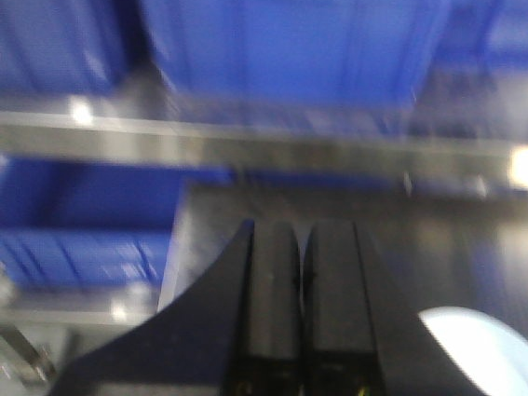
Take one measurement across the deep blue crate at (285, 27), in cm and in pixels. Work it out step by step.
True size: about 31.9 cm
Edges: (147, 27), (443, 27)
Apparent size = 443 - 147 = 296 px
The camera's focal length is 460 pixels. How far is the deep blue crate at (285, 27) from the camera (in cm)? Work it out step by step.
Depth = focal length * true size / apparent size = 460 * 31.9 / 296 = 49.6 cm
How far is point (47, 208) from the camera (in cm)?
103.1
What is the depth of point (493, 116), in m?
0.575
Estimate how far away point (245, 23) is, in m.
0.495
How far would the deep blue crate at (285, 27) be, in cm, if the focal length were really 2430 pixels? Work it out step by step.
Depth = focal length * true size / apparent size = 2430 * 31.9 / 296 = 261.9 cm
